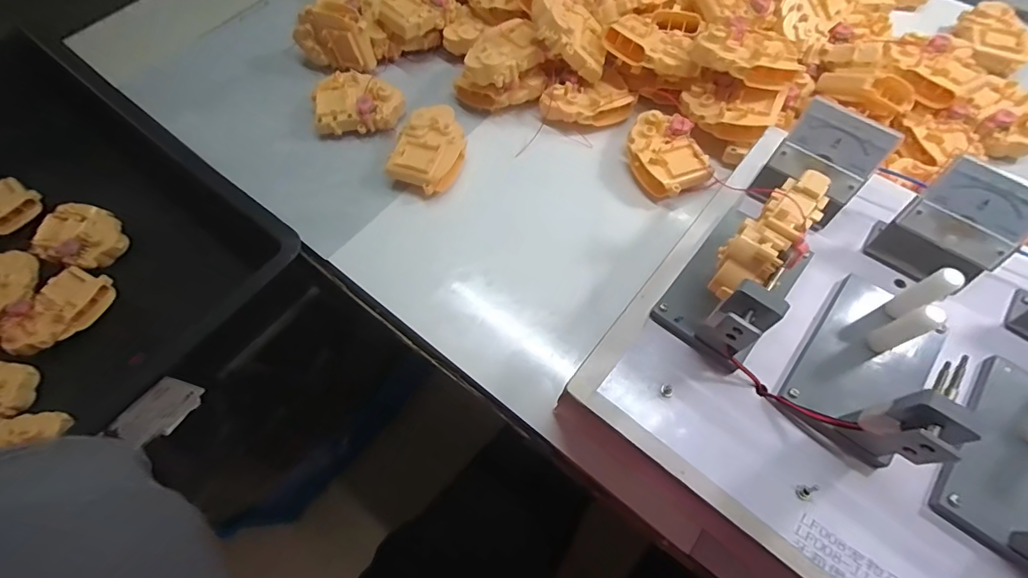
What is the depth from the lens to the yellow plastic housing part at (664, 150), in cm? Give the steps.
Edges: (646, 111), (681, 193)
Real span across the line of sight ≈ 9.2 cm
Apparent span = sqrt((681 - 646)^2 + (193 - 111)^2) = 89 px
Focal length ≈ 450 px
Distance = focal length * real span / apparent span = 450 * 9.2 / 89 = 46.5 cm
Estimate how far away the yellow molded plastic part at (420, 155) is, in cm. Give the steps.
Edges: (450, 106), (412, 186)
Real span across the line of sight ≈ 9.3 cm
Apparent span = sqrt((450 - 412)^2 + (186 - 106)^2) = 89 px
Distance = focal length * real span / apparent span = 450 * 9.3 / 89 = 47.0 cm
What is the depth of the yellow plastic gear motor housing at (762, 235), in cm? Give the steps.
Edges: (829, 179), (717, 298)
Real span across the line of sight ≈ 10.3 cm
Apparent span = sqrt((829 - 717)^2 + (298 - 179)^2) = 163 px
Distance = focal length * real span / apparent span = 450 * 10.3 / 163 = 28.4 cm
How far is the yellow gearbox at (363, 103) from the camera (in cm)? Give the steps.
Edges: (312, 103), (405, 103)
Real span across the line of sight ≈ 10.3 cm
Apparent span = 405 - 312 = 93 px
Distance = focal length * real span / apparent span = 450 * 10.3 / 93 = 49.8 cm
